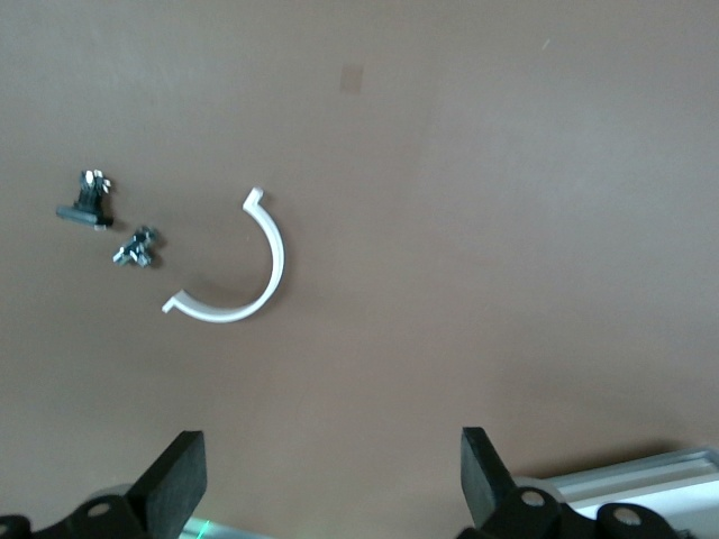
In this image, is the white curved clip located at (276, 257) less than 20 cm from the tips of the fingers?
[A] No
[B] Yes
[A]
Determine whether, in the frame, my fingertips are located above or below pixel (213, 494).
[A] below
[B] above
[B]
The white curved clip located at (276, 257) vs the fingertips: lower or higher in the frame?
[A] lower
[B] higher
[B]
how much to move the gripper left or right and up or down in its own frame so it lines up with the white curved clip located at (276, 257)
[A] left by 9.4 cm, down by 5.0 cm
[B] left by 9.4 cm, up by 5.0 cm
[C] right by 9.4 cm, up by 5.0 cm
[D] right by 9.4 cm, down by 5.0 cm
[B]
